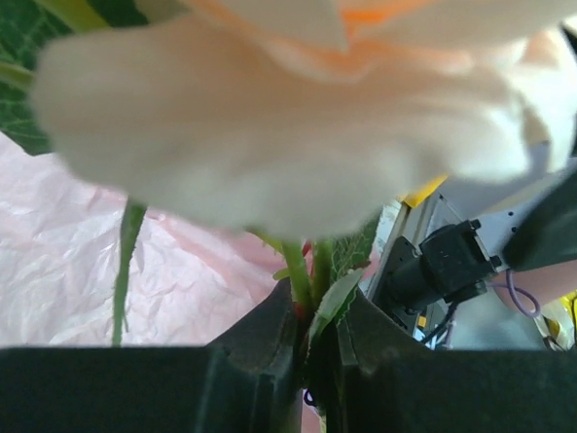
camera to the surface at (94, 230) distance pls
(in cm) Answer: Its depth is about 36.6 centimetres.
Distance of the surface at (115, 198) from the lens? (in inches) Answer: The camera is 15.3 inches from the surface at (115, 198).
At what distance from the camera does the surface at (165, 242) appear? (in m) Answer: About 0.396 metres from the camera.
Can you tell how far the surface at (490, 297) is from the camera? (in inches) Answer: 27.5 inches, roughly.
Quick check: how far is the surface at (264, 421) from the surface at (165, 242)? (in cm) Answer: It's about 35.8 centimetres.
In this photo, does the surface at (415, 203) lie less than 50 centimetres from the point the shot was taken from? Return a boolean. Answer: False
